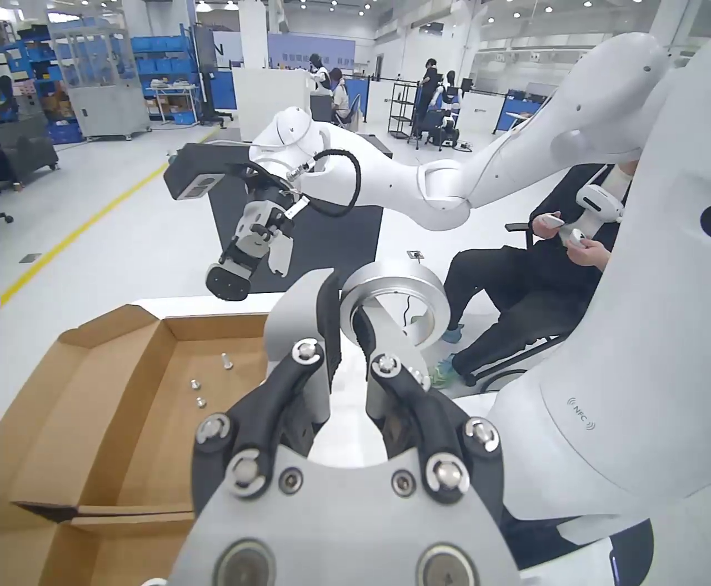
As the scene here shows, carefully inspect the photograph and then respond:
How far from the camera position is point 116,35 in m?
3.858

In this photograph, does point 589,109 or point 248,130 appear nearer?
point 589,109

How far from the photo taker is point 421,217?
0.498 m

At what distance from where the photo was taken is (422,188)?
0.460 m

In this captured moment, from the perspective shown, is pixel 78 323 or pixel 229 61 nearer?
pixel 78 323

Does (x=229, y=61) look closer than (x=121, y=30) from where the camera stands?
No

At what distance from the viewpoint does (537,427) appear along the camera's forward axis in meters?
0.336

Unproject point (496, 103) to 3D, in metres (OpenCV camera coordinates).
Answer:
(3.241, -4.174, 5.479)

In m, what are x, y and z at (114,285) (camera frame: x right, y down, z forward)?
(-1.550, -0.073, 1.699)

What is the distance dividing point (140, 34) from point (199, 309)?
6.575 meters

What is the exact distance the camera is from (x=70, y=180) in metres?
2.995

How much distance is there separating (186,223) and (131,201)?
2.831ft

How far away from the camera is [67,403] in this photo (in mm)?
424

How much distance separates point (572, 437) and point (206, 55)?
7.073 metres

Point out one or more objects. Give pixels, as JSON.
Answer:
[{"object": "ring", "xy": [395, 303]}]

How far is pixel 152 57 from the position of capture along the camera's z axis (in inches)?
170.71

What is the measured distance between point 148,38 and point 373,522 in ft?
22.933

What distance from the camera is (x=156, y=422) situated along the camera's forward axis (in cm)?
42.0
